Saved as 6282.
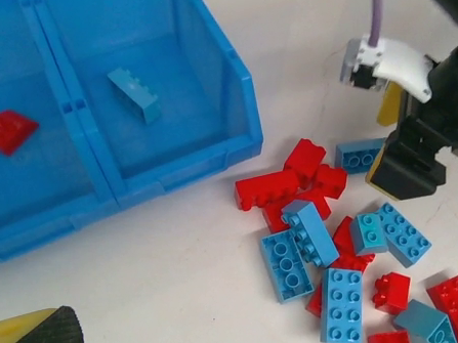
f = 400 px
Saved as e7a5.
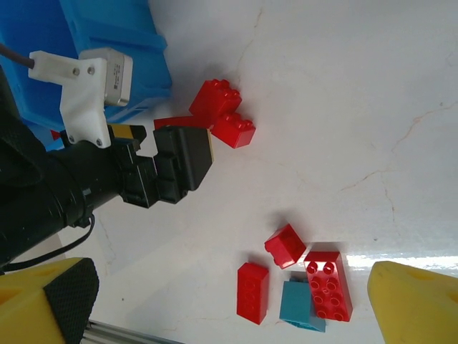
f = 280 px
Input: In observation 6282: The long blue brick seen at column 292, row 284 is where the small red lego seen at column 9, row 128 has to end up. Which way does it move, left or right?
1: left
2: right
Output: 2
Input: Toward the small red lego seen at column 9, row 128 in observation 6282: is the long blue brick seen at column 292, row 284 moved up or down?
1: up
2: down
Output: 1
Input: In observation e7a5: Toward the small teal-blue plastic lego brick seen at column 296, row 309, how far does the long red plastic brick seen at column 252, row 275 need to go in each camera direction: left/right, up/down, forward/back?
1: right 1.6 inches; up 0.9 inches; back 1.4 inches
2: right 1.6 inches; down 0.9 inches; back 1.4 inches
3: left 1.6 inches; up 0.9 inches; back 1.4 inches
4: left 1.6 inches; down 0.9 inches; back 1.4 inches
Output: 2
